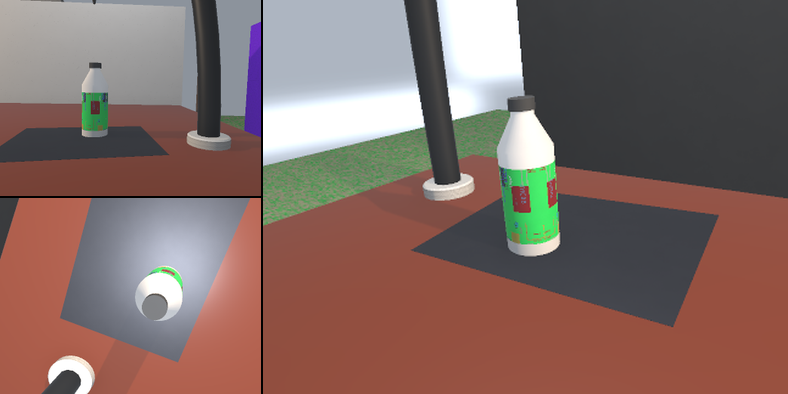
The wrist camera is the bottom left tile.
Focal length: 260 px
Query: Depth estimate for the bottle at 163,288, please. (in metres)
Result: Maybe 0.330 m.
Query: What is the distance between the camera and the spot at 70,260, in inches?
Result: 19.8 in.
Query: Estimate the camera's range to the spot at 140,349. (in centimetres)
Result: Around 51.2 cm.
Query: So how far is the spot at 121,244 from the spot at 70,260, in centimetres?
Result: Looks like 9.9 cm.
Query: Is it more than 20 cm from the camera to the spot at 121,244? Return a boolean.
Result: true
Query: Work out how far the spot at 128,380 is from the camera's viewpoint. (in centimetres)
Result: That's 53.1 cm.
